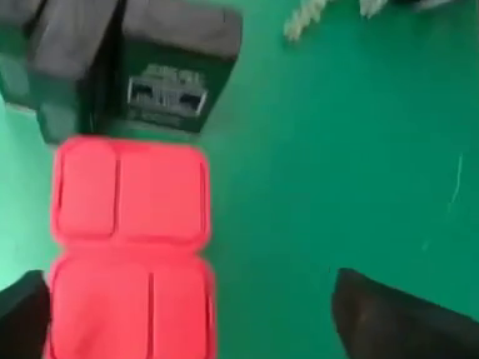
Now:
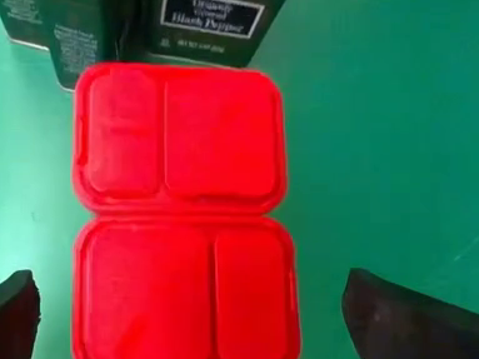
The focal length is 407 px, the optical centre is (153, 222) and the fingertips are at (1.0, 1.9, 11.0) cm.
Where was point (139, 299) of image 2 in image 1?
[95, 314]
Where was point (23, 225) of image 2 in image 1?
[8, 253]
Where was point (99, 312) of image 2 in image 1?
[64, 322]
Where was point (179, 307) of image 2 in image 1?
[125, 320]
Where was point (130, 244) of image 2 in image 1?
[91, 273]
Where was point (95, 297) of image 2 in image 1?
[62, 311]
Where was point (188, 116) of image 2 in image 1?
[138, 180]
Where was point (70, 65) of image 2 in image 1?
[53, 129]
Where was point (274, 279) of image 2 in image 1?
[197, 302]
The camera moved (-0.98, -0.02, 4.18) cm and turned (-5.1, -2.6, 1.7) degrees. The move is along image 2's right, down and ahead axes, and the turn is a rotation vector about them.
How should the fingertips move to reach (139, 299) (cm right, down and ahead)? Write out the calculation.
Same point in image 1: (95, 314)
Lens distortion: small
Corrected for the turn = (95, 314) rotated by (5.1, 2.6, -1.7) degrees = (117, 278)
Shift in x = 117 − 139 = -22 px
Pixels from centre = 117 − 153 = -36 px
Depth = (focal length × move right − pixels from centre × move ahead) ÷ shift = (407 × (-0.98) − (-36) × 4.18) ÷ (-22) = (-398.86 − (-150.48)) ÷ (-22) = -248.38 ÷ (-22) = 11.3 cm
Right of the camera = (x − centre x) × depth ÷ focal length = (139 − 153) × 11.3 ÷ 407 = -0.4 cm
Down from the camera = (y − centre y) × depth ÷ focal length = (299 − 222) × 11.3 ÷ 407 = 2.1 cm
Offset = (right, down, depth) − fingertips = (-0.4, 2.1, 11.3) − (1.0, 1.9, 11.0) = (-1.4, 0.2, 0.3) cm
Is that point where the fingertips would close? yes
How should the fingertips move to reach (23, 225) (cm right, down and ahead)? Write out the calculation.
Same point in image 1: (8, 253)
Lens distortion: small
Corrected for the turn = (8, 253) rotated by (5.1, 2.6, -1.7) degrees = (29, 220)
Shift in x = 29 − 23 = 6 px, too small to triangulate
Estimated depth ≈ 19.5 cm
Right of the camera = (x − centre x) × depth ÷ focal length = (23 − 153) × 19.5 ÷ 407 = -6.2 cm
Down from the camera = (y − centre y) × depth ÷ focal length = (225 − 222) × 19.5 ÷ 407 = 0.1 cm
Offset = (right, down, depth) − fingertips = (-6.2, 0.1, 19.5) − (1.0, 1.9, 11.0) = (-7.2, -1.8, 8.5) cm
Is that point where the fingertips would close? no
